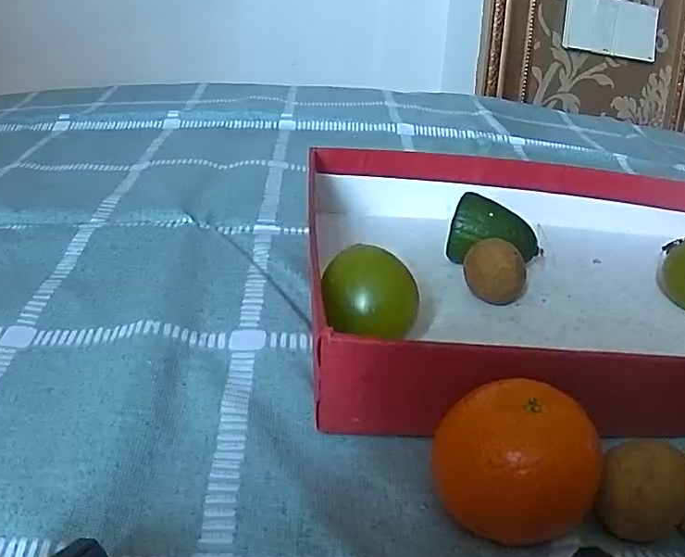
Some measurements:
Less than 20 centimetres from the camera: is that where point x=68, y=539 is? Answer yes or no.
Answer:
yes
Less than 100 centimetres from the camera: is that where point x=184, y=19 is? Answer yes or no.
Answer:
yes
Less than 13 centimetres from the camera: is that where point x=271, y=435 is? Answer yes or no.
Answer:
no
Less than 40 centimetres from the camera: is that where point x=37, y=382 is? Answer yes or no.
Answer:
yes
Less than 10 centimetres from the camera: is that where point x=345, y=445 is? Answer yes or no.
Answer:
no
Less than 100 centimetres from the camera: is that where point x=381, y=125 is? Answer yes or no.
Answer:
yes
